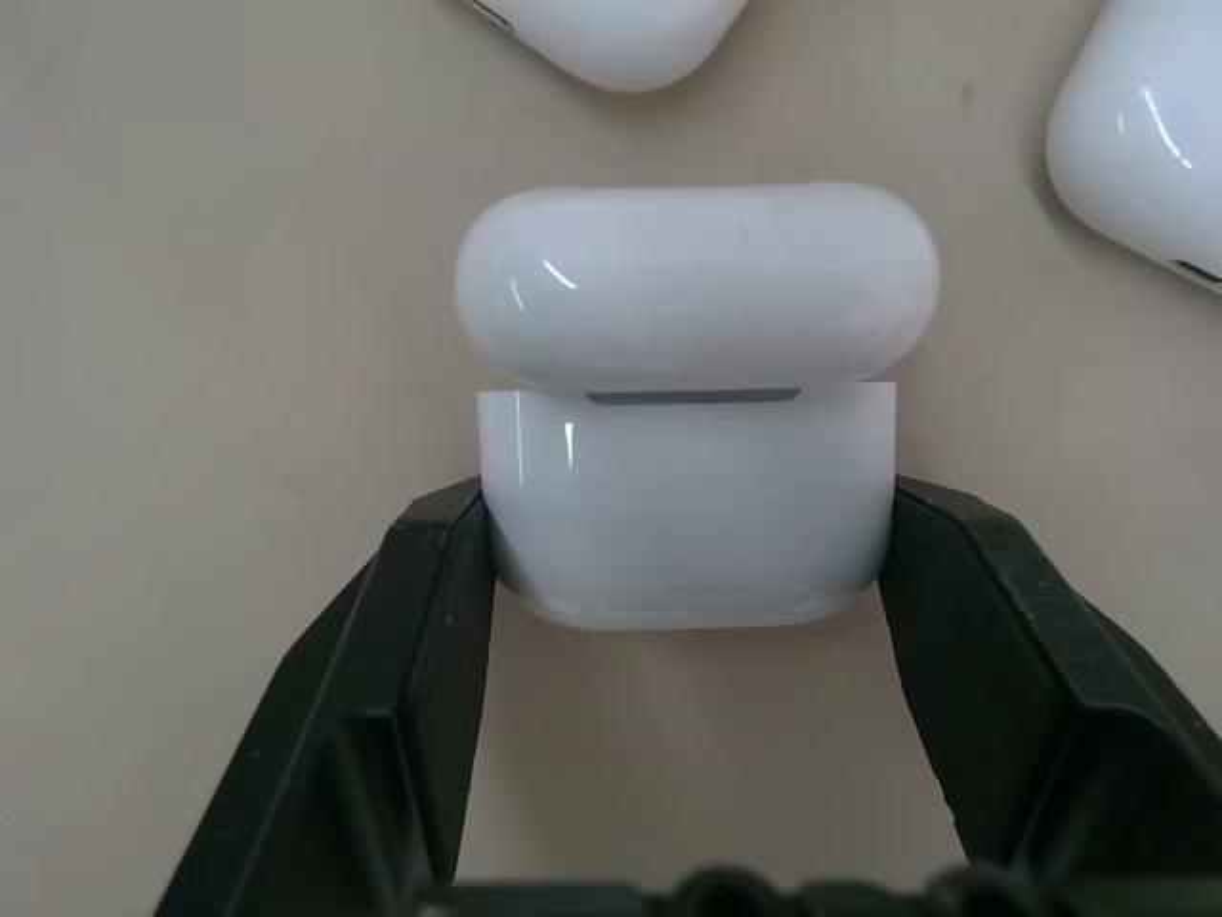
the white case width (real) = 1.8 inches
the white case camera distance = 3.3 inches
